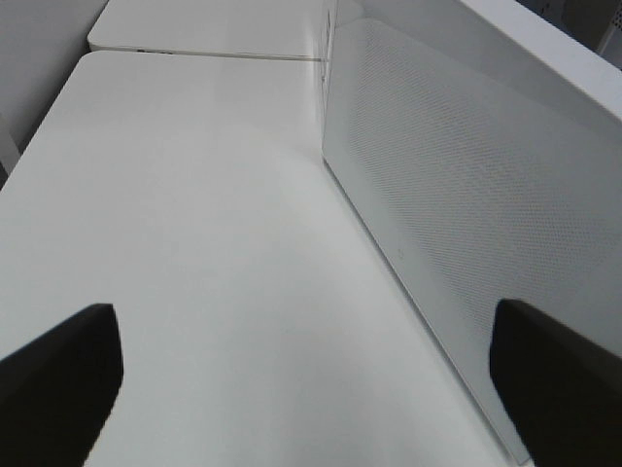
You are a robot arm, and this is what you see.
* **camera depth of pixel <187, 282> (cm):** 41.4
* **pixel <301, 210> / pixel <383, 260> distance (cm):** 9.6
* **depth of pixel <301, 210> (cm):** 47.7
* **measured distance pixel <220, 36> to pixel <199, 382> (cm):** 51.9
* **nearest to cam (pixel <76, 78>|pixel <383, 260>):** pixel <383, 260>
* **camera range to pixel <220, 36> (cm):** 70.3
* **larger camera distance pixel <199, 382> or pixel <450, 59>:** pixel <199, 382>
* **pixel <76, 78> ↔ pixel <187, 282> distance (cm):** 36.3
